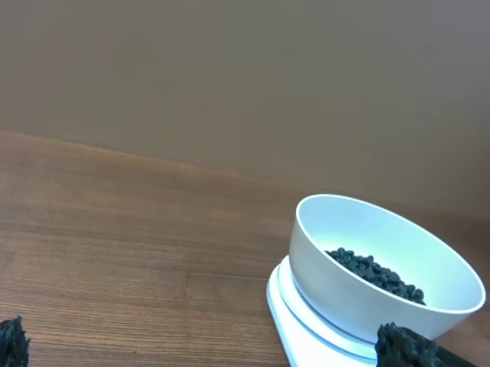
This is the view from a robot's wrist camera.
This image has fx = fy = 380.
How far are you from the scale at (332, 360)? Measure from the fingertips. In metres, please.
~0.250 m

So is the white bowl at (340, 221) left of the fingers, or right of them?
right

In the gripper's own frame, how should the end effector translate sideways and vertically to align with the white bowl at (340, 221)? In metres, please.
right 0.140 m; down 0.118 m

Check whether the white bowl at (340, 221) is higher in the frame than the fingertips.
yes

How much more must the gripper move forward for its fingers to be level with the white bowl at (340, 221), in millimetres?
~289 mm

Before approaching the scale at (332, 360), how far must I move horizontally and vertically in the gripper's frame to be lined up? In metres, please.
right 0.100 m; down 0.173 m

